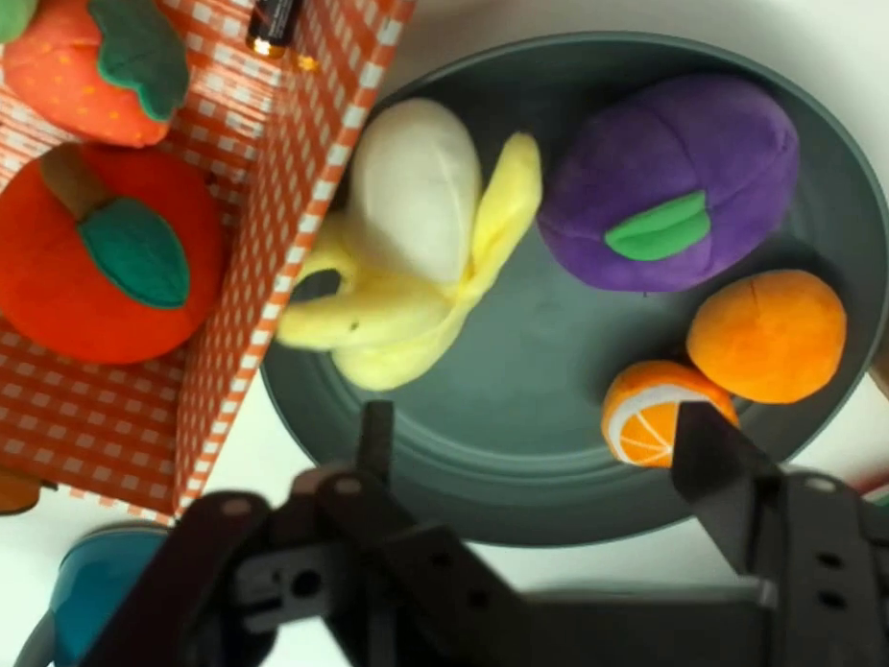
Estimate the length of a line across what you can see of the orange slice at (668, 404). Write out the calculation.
Physical span ≈ 5.2 cm
Edges: (607, 443), (708, 379)
Span in pixels = √((708 - 607)² + (443 - 379)²) = 120 px
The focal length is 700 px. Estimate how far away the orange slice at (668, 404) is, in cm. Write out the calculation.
Distance = focal length · physical span / span in pixels = 700 · 5.2 / 120 = 30.3 cm
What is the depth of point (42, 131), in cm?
26.6
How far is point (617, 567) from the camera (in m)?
0.434
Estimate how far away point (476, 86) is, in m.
0.243
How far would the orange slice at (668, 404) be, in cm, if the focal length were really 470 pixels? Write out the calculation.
Distance = focal length · physical span / span in pixels = 470 · 5.2 / 120 = 20.4 cm
